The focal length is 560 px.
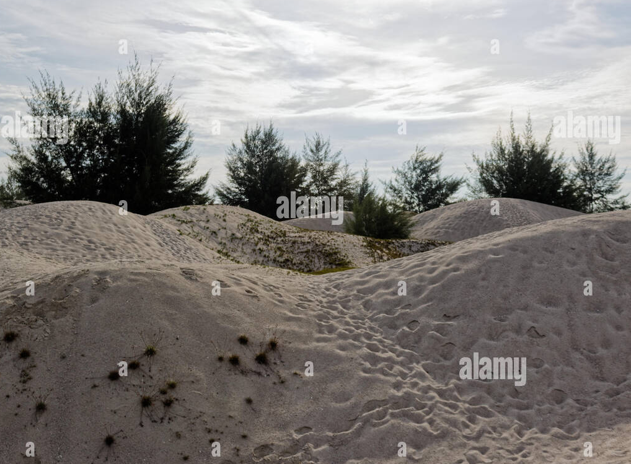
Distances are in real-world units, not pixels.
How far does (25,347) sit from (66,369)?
2.40 feet

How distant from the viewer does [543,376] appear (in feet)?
26.5

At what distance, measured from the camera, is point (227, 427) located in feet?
22.1

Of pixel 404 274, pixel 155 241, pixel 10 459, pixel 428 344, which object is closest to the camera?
pixel 10 459

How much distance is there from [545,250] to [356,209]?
568 inches

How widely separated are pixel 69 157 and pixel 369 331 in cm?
2105

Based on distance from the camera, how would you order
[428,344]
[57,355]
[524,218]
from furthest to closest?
[524,218]
[428,344]
[57,355]

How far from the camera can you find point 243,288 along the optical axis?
954 centimetres

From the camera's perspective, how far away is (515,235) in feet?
37.2

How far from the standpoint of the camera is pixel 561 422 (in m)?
7.17

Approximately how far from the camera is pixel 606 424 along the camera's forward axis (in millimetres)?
7034

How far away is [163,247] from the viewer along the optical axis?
15424 mm

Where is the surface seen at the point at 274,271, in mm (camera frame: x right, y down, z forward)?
(-914, 865, 12437)

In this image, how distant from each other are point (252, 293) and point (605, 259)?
6335 millimetres

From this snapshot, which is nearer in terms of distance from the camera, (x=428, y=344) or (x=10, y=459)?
(x=10, y=459)

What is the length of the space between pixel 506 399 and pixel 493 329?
4.90ft

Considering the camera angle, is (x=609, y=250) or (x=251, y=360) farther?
(x=609, y=250)

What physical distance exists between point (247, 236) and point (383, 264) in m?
8.81

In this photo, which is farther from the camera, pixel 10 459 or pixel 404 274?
pixel 404 274

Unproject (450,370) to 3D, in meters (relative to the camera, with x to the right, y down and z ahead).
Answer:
(1.98, 2.03, 8.24)

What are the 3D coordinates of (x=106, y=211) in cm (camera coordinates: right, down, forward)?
(-604, -59, 1618)

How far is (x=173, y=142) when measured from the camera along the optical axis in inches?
1119

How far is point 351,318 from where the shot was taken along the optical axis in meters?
9.57
